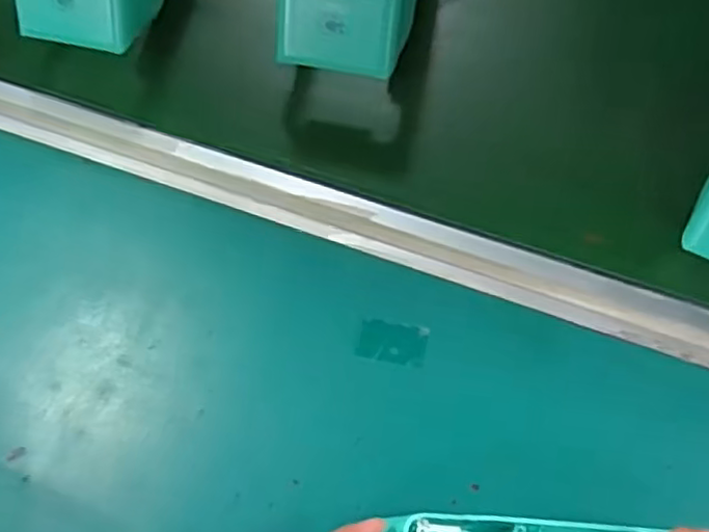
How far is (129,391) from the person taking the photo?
37.9 centimetres

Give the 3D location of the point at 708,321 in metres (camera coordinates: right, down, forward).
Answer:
(0.206, 0.033, 0.374)

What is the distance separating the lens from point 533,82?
2.455 ft

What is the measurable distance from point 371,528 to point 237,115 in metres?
0.317

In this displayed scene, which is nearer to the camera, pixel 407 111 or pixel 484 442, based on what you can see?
pixel 484 442

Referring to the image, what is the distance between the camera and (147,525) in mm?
349

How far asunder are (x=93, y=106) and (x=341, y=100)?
0.558 ft

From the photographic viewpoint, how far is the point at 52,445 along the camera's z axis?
1.202 ft

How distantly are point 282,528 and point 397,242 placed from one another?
0.597ft

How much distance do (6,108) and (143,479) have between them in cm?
28.3

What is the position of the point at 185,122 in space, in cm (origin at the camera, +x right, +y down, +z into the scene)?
(-11.3, -9.2, 48.9)

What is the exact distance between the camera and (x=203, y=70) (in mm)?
513

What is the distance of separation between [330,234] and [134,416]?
0.157m

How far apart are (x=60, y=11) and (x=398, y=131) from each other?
0.763ft

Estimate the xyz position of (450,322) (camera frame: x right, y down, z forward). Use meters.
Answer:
(0.056, 0.034, 0.379)

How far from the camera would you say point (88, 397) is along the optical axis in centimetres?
37.6

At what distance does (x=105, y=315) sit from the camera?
0.399 metres

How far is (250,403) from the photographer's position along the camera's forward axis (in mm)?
375

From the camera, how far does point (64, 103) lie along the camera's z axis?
49.8 cm
